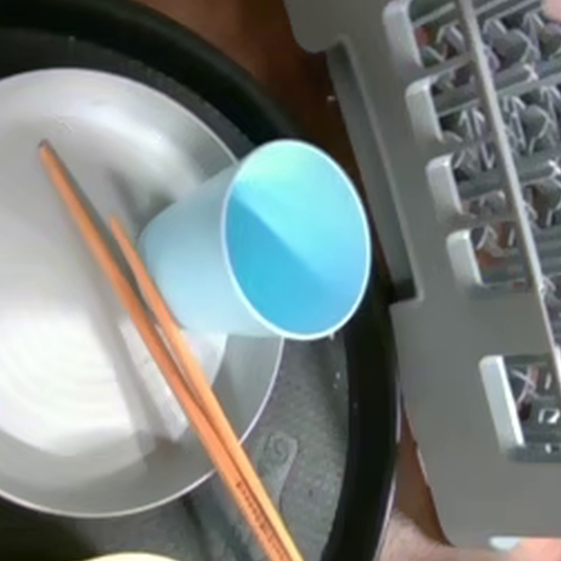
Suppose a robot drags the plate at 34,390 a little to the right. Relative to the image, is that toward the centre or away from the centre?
toward the centre
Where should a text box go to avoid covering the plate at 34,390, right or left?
right
